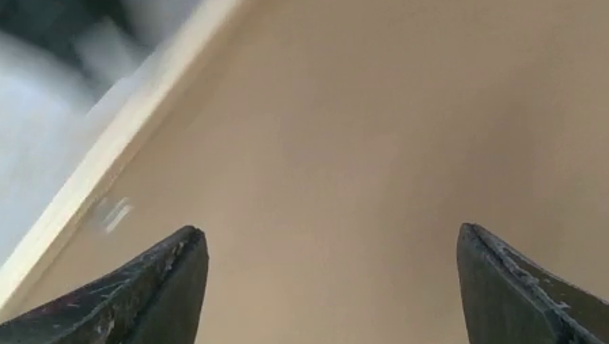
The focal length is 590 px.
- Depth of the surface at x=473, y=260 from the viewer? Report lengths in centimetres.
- 13.3cm, roughly.
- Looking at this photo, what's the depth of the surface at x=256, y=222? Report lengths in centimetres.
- About 27.8cm.
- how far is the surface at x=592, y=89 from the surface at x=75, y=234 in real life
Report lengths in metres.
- Just about 0.260m.
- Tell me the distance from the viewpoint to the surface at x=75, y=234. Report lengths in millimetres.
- Maybe 317mm.
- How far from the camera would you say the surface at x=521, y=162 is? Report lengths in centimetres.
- The depth is 23.5cm.
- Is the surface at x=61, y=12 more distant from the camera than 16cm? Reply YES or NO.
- YES.
